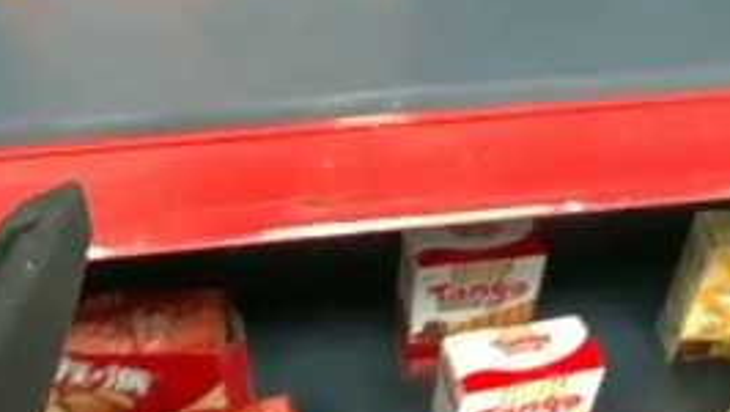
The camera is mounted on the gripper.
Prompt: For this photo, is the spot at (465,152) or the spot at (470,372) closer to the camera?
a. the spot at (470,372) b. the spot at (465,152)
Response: b.

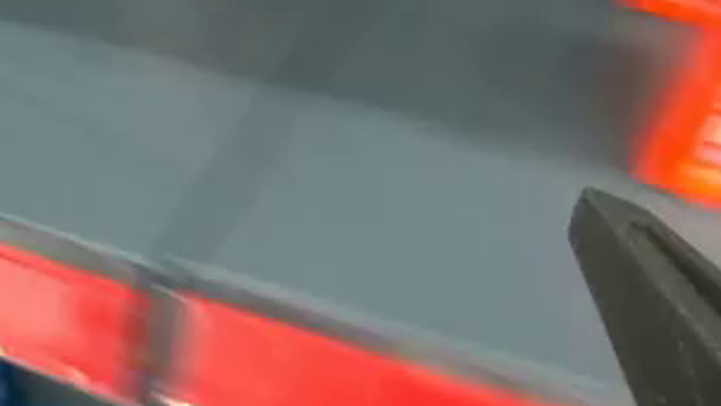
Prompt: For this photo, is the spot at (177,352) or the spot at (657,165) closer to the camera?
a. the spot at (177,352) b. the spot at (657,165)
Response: a.

